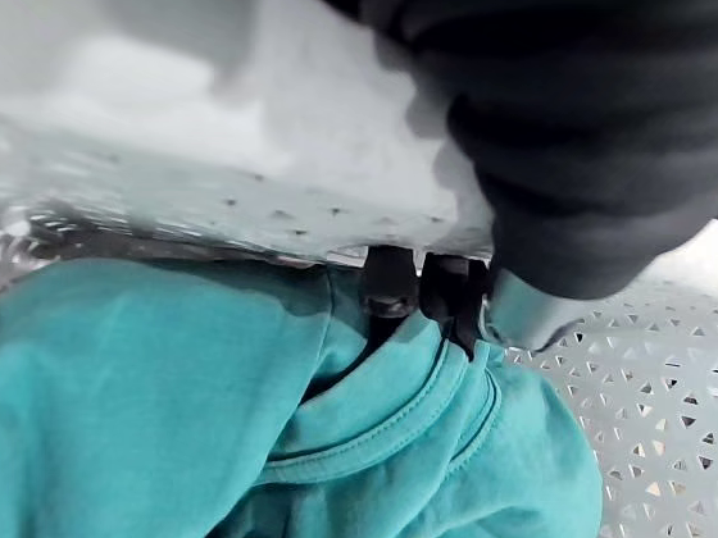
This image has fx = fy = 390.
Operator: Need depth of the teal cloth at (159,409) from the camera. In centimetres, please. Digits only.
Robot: 9.6
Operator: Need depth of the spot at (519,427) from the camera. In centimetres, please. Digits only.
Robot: 12.8
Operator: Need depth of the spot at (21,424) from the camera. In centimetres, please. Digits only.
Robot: 8.9
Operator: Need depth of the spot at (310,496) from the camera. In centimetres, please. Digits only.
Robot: 10.7
